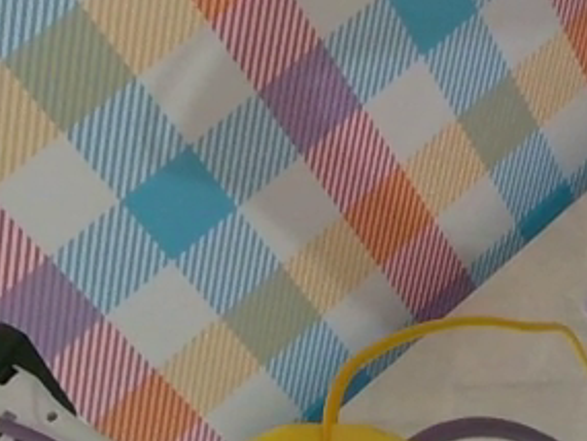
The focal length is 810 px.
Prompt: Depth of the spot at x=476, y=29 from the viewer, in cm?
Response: Roughly 89.8 cm from the viewpoint.

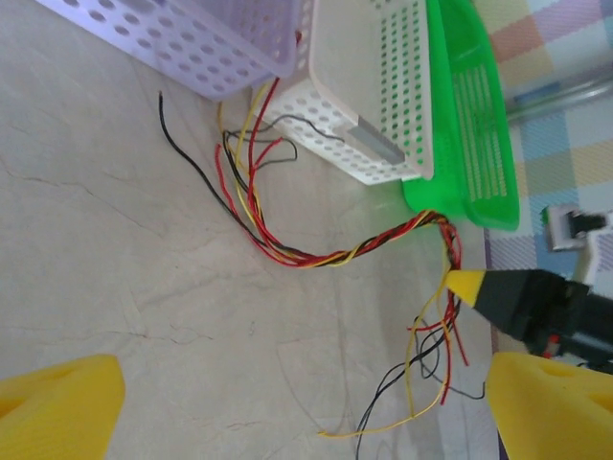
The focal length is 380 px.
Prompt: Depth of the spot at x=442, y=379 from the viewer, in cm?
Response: Roughly 54.0 cm from the viewpoint.

